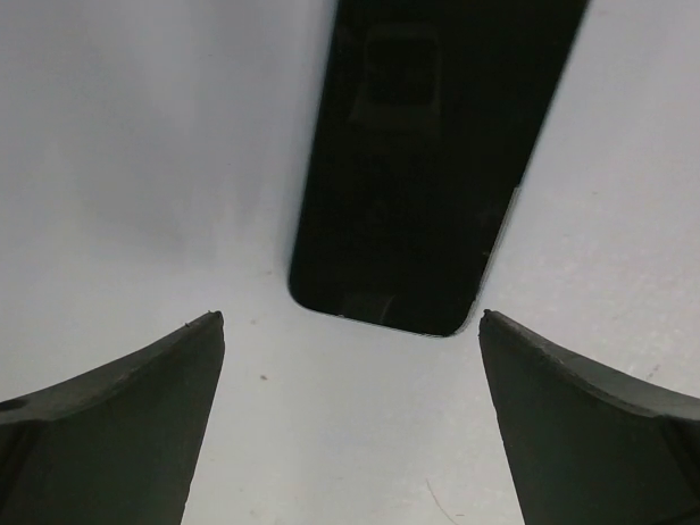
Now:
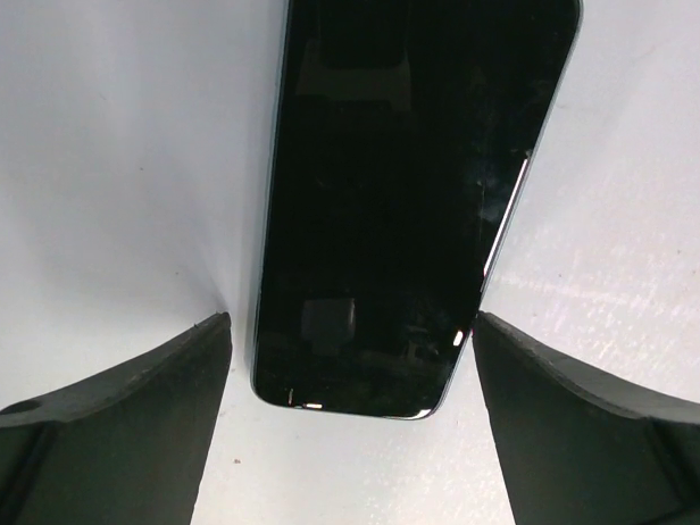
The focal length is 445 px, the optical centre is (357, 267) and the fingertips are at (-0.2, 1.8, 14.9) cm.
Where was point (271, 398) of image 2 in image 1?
[303, 300]
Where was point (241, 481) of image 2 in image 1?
[266, 399]
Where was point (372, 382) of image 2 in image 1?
[400, 297]
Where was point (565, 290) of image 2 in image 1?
[599, 210]
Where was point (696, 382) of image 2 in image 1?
out of view
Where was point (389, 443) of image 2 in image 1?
[414, 371]
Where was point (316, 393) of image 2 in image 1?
[347, 300]
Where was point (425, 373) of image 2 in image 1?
[454, 287]
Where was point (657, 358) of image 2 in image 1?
[693, 297]
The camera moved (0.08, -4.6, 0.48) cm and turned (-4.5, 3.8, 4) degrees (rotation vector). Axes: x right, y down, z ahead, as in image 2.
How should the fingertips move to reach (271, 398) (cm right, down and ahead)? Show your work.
Match in image 1: (303, 300)
Lens distortion: small
Without the rotation = (303, 300) rotated by (4.5, -3.8, -4) degrees = (274, 270)
Disparity in y = 270 - 398 = -128 px
Pixels from centre = 270 - 267 = 3 px
Depth = (focal length * move down - pixels from centre * move ahead) / disparity = (445 * (-4.6) - 3 * 0.48) / (-128) = (-2047 - 1.44) / (-128) = -2048.44 / (-128) = 16.0 cm
Right of the camera = (x - centre x) * depth / focal length = (271 - 357) * 16.0 / 445 = -3.1 cm
Down from the camera = (y - centre y) * depth / focal length = (398 - 267) * 16.0 / 445 = 4.7 cm
Offset = (right, down, depth) - fingertips = (-3.1, 4.7, 16.0) - (-0.2, 1.8, 14.9) = (-2.9, 2.9, 1.1) cm
If I closed now, would that point be between the fingertips? no
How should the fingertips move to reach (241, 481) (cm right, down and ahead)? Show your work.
Match in image 1: (266, 399)
Lens distortion: small
Without the rotation = (266, 399) rotated by (4.5, -3.8, -4) degrees = (245, 370)
Disparity in y = 370 - 481 = -111 px
Pixels from centre = 370 - 267 = 103 px
Depth = (focal length * move down - pixels from centre * move ahead) / disparity = (445 * (-4.6) - 103 * 0.48) / (-111) = (-2047 - 49.44) / (-111) = -2096.44 / (-111) = 18.9 cm
Right of the camera = (x - centre x) * depth / focal length = (241 - 357) * 18.9 / 445 = -4.9 cm
Down from the camera = (y - centre y) * depth / focal length = (481 - 267) * 18.9 / 445 = 9.1 cm
Offset = (right, down, depth) - fingertips = (-4.9, 9.1, 18.9) - (-0.2, 1.8, 14.9) = (-4.7, 7.3, 4.0) cm
If I closed now, would that point be between the fingertips? no
